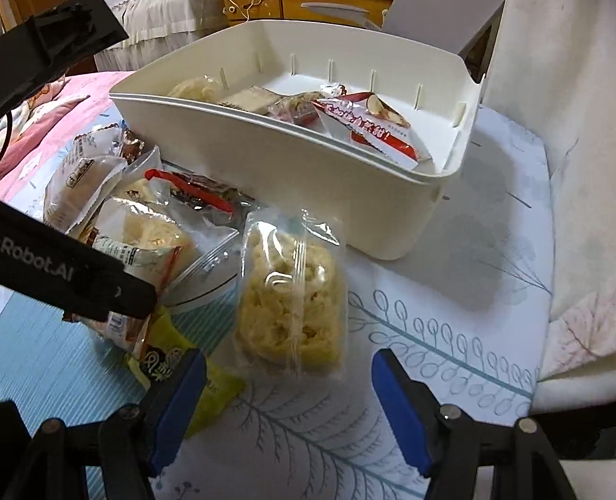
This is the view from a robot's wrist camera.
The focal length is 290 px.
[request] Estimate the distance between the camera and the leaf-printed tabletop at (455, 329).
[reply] roughly 16.7 cm
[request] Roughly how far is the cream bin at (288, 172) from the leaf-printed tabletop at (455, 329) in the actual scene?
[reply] roughly 14.4 cm
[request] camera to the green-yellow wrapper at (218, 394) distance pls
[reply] roughly 13.7 cm
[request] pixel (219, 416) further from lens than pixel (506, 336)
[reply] nope
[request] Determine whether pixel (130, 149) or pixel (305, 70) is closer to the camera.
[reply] pixel (130, 149)
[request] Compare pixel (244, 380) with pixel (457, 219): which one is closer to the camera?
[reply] pixel (244, 380)
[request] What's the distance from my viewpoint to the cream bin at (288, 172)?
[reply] roughly 17.0 cm
